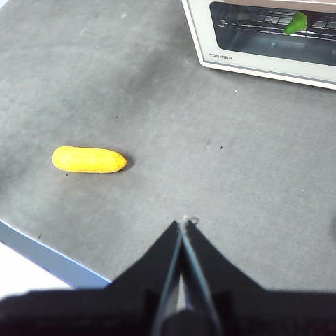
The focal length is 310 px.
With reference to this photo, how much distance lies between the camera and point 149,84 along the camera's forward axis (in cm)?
61.3

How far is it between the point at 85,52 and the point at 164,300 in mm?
714

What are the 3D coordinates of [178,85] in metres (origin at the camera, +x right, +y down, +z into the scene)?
(0.019, -0.156, 0.592)

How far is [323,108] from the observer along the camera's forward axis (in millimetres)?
485

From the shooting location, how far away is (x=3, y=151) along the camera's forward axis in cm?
64.3

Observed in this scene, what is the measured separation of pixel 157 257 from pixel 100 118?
1.779 feet

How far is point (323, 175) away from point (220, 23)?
0.267 m

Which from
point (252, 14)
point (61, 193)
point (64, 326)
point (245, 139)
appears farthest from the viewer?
point (61, 193)

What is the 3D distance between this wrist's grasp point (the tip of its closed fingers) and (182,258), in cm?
2.2

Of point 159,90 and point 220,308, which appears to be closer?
point 220,308

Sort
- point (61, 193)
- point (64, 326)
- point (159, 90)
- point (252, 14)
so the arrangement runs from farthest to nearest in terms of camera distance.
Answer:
point (159, 90) → point (61, 193) → point (252, 14) → point (64, 326)

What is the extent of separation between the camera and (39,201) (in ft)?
1.848

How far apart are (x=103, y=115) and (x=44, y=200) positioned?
0.619ft

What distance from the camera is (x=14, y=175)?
606mm

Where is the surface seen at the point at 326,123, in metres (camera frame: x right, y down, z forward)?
(0.242, -0.069, 0.473)

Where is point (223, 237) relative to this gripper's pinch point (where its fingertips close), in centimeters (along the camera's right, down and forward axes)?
(7.2, 7.3, 30.8)

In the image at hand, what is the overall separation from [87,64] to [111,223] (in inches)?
14.65

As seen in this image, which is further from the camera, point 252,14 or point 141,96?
point 141,96

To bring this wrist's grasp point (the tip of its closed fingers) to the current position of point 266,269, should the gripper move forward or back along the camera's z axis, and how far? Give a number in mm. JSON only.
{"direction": "forward", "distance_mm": 275}

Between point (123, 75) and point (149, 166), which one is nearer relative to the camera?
point (149, 166)

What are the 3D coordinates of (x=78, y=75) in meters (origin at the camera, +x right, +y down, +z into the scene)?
(-0.189, -0.197, 0.682)

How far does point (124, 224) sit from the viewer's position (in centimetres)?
49.7

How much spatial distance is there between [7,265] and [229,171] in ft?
1.263

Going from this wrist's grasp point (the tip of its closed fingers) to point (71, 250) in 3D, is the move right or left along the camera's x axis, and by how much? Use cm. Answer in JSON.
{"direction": "left", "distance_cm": 15.8}

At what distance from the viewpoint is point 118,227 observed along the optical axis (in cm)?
49.7

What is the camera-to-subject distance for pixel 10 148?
25.27 inches

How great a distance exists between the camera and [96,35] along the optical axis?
725mm
